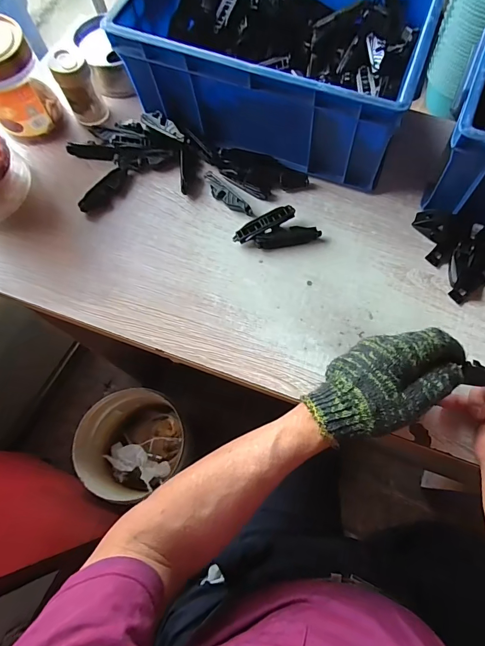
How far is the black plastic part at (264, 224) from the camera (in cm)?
44.8
